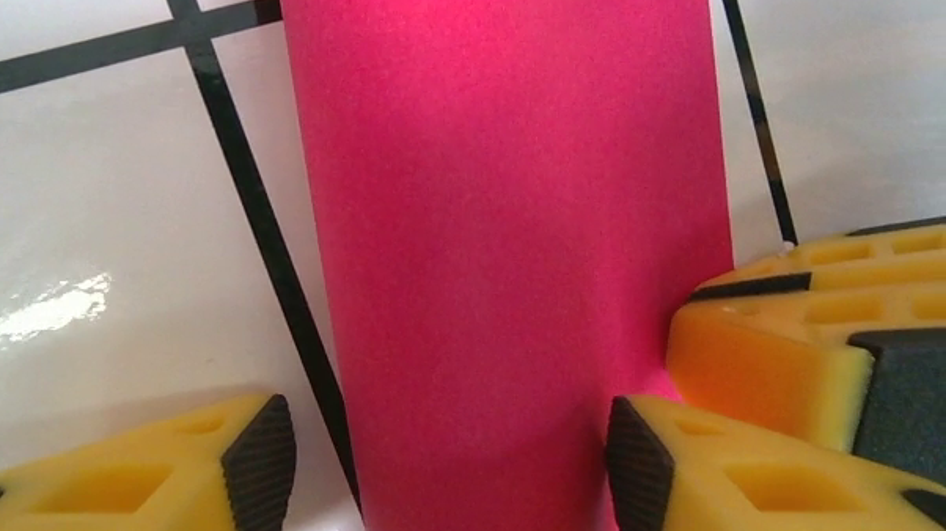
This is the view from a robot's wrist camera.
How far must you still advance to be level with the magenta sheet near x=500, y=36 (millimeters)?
Approx. 18 millimeters
